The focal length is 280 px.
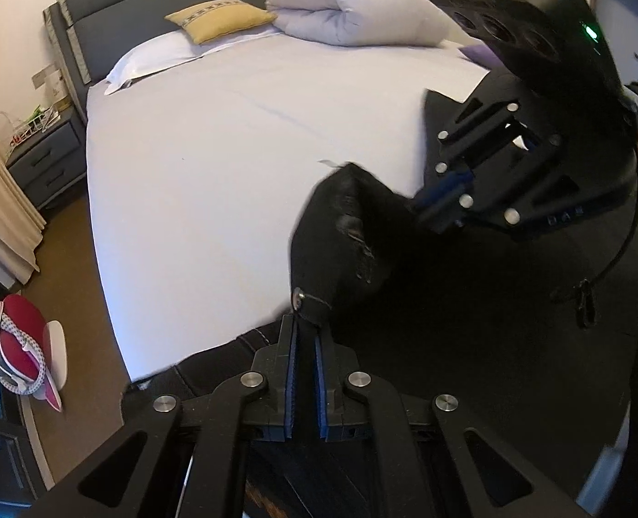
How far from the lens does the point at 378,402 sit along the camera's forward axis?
2.64 inches

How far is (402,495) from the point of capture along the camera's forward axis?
38 mm

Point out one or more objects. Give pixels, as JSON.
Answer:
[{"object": "white pillow", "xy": [152, 57]}, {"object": "folded white duvet", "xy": [358, 6]}, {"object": "grey nightstand", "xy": [45, 162]}, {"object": "black pants", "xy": [450, 322]}, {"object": "yellow cushion", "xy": [217, 18]}, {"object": "white bed", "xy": [220, 149]}]

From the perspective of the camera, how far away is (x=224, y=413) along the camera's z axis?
60 millimetres

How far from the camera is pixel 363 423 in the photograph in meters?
0.06

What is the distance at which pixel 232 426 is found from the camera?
2.21 inches

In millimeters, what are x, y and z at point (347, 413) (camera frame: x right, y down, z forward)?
(8, 41, 67)

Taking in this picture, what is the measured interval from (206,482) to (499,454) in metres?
0.07

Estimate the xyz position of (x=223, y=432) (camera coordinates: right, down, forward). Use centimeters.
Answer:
(-2.2, 4.0, 5.4)

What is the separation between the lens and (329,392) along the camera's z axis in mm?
74

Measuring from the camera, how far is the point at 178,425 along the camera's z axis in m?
0.06

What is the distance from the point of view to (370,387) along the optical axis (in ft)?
0.24

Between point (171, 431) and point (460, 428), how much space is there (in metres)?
0.07
